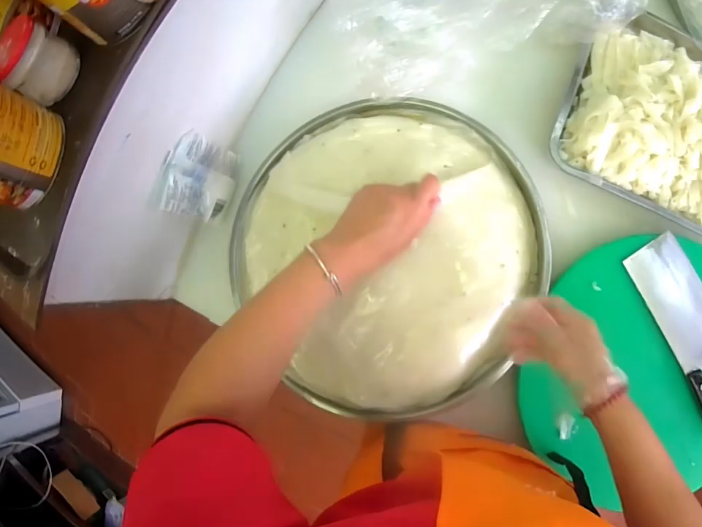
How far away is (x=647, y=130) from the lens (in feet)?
1.656

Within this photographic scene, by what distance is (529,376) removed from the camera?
52.7 centimetres

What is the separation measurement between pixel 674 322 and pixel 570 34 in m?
0.452

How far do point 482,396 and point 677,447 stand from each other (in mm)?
324

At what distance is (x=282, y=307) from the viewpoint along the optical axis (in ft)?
1.464

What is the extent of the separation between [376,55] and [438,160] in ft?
0.528

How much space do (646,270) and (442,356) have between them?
0.304 metres

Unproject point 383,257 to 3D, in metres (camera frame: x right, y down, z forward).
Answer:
(0.034, -0.006, 0.477)

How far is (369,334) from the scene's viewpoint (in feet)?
1.854

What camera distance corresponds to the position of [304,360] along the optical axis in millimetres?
578

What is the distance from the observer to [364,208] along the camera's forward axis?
0.471 meters

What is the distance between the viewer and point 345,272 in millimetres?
465

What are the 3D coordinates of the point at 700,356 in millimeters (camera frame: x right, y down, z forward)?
(476, 125, 471)

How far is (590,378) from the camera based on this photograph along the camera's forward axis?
372mm

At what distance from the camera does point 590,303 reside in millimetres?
525

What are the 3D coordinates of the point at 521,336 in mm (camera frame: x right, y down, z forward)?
(180, 78, 447)
